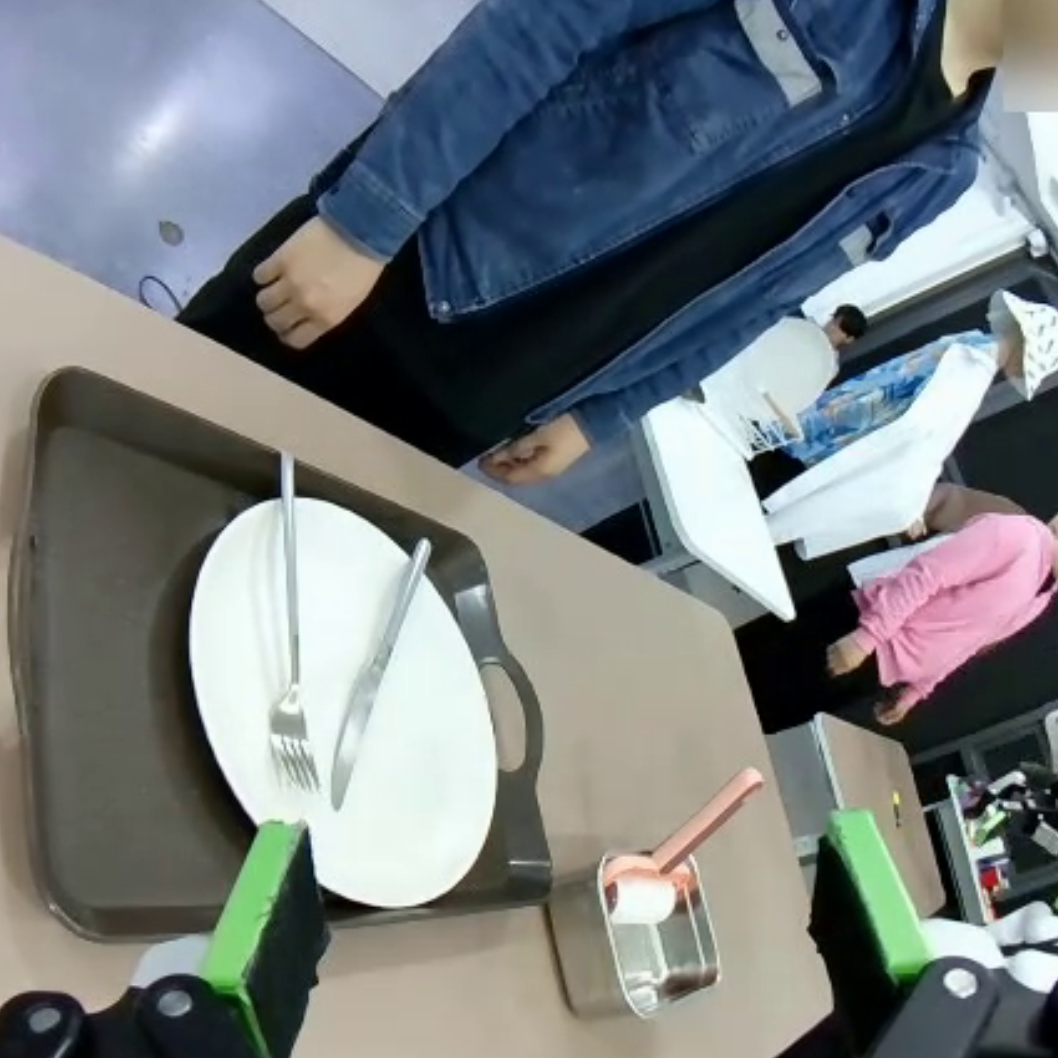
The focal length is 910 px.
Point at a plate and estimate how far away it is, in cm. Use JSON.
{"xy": [404, 837], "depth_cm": 52.2}
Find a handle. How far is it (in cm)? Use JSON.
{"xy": [748, 780], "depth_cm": 66.6}
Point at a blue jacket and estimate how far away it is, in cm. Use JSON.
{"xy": [588, 108], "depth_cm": 61.0}
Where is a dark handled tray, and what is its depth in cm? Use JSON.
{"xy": [140, 830], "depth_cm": 38.4}
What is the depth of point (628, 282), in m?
0.699
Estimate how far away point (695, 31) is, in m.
0.554
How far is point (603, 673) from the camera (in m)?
0.884
